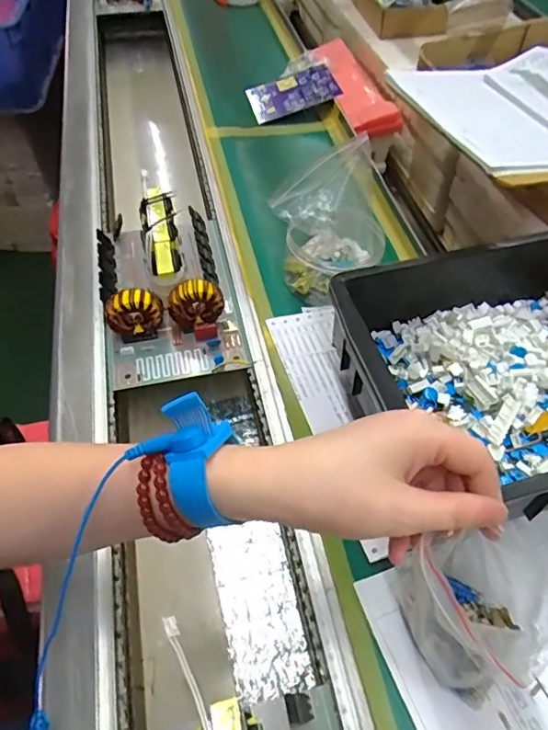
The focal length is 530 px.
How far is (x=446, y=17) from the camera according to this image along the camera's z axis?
2.683ft

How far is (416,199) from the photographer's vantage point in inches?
31.27

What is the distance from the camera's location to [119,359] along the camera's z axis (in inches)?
19.90

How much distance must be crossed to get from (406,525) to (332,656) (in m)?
0.167

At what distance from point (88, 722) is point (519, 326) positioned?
0.430m

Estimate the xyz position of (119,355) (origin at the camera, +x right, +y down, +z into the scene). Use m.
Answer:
(-0.147, -0.009, 0.506)

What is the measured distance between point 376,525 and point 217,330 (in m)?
0.321

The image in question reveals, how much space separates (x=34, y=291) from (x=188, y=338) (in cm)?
145.7

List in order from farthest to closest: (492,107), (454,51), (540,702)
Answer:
(454,51) > (492,107) > (540,702)

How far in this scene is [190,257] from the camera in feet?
1.887

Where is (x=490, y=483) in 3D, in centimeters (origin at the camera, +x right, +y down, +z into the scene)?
(10.4, 5.7, 25.5)

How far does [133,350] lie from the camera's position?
0.507m

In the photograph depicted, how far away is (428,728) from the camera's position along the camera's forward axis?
323mm

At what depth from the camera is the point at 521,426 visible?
40.6cm

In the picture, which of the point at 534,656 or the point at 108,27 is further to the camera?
the point at 108,27

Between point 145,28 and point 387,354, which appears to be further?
point 145,28

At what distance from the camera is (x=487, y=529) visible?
25.6 centimetres

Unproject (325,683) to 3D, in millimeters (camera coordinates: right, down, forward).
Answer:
(34, 210, 349)

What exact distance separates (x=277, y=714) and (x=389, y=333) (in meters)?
0.297

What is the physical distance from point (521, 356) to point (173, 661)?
386mm

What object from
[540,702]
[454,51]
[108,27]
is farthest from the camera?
[108,27]

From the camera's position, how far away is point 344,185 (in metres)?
0.502

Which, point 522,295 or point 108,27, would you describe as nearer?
point 522,295
